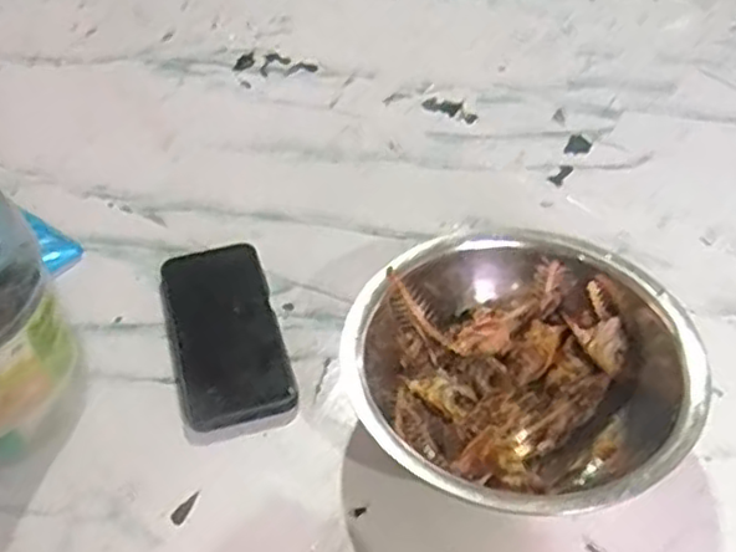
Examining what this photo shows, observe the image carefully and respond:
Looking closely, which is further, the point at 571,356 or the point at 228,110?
the point at 228,110

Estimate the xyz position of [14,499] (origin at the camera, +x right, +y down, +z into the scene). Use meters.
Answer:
(-0.229, 0.145, 0.500)

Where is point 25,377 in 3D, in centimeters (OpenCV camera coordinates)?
(-21.7, 6.4, 48.9)

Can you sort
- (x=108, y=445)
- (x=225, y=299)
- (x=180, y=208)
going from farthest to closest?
(x=180, y=208), (x=225, y=299), (x=108, y=445)

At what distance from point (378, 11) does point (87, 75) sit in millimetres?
348

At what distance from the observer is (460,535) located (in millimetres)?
486

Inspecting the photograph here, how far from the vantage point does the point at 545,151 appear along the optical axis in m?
0.75

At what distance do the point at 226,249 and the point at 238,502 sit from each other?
22.6 centimetres

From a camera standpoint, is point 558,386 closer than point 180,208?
Yes

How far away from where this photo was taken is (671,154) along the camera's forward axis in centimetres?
74.2

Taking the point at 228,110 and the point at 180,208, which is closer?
the point at 180,208

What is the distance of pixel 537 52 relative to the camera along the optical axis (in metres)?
0.87

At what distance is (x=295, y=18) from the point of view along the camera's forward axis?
0.92 m

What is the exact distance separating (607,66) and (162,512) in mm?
645

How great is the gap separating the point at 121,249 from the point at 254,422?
22.3cm

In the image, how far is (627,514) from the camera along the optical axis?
497 millimetres

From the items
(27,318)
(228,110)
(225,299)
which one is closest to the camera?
(27,318)

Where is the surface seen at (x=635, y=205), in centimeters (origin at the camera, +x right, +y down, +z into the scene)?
(23.0, -6.0, 69.4)

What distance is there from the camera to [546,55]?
0.87 metres

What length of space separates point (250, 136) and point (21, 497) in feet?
1.35

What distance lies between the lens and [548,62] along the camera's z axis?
2.815 feet

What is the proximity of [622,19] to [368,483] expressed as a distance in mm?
666

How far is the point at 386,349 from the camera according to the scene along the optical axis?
554 millimetres
